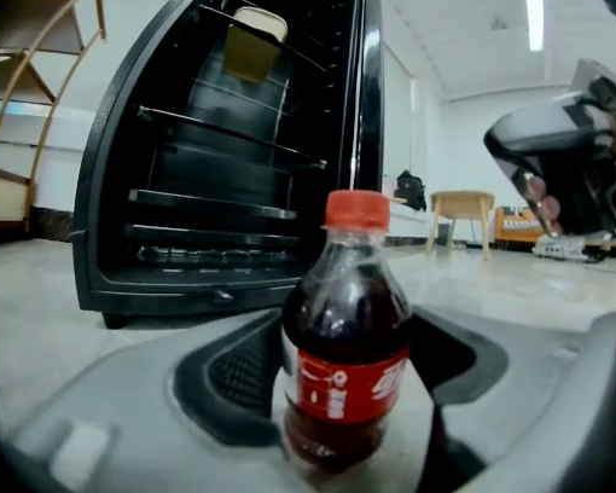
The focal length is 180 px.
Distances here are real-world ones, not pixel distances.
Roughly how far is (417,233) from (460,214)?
0.824 metres

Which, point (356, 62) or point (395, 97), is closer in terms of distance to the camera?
point (356, 62)

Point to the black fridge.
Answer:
[236,155]

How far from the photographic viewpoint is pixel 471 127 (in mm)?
2094

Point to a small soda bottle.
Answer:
(347, 348)

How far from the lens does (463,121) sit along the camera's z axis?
2180mm

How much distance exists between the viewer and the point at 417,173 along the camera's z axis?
6.897 ft

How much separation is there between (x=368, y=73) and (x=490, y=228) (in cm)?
319.7

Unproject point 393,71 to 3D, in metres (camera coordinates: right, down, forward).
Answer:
(1.082, -2.360, 1.609)

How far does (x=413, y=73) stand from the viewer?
1.843 metres

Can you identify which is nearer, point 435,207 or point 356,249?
point 356,249

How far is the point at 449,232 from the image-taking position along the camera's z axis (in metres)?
2.145

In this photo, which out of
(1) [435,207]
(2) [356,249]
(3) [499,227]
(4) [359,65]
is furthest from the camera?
(3) [499,227]

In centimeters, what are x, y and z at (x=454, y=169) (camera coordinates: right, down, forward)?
(264.4, -134.2, 245.2)

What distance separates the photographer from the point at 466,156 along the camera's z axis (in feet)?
7.422

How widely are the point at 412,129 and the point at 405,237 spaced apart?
173.5 centimetres

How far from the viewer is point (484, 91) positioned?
1.658m

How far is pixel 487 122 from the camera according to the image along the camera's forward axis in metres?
1.858

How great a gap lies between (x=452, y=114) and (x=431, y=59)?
3.836ft
